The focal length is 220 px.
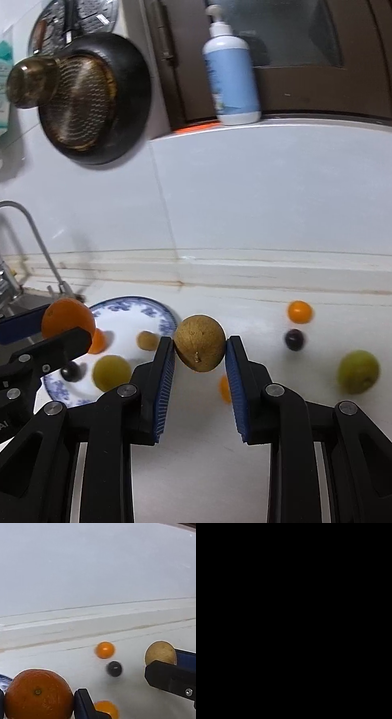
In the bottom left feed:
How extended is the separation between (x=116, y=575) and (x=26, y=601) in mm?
183

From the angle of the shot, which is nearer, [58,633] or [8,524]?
[8,524]

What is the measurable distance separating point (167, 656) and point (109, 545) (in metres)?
0.280

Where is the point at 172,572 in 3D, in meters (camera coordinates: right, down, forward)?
(0.187, -0.116, 0.496)

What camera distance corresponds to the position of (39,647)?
39.2 cm

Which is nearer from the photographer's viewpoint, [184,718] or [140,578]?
[184,718]

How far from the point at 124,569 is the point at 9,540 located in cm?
22.9

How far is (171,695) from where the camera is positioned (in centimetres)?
34.5

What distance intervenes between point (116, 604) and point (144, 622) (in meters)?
0.092

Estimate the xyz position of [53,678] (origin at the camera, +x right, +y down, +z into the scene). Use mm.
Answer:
(-23, 31, 109)

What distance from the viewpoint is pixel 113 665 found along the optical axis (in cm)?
35.3

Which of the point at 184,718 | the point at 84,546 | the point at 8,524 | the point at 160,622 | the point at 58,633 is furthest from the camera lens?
the point at 160,622

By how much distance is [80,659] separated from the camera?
0.384 meters

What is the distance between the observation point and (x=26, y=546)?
31.0 centimetres

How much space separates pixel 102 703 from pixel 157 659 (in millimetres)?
152

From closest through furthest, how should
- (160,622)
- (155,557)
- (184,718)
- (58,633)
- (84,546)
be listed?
1. (184,718)
2. (84,546)
3. (58,633)
4. (155,557)
5. (160,622)

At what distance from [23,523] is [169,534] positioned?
30.6cm

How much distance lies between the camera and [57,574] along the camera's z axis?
1.183 ft

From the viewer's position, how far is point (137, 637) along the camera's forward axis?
478mm

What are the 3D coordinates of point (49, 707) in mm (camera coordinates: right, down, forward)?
(-23, 43, 99)

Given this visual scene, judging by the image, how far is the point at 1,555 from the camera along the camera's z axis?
29.7 centimetres

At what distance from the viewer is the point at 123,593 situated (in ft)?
1.493

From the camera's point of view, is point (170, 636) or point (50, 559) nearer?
point (50, 559)
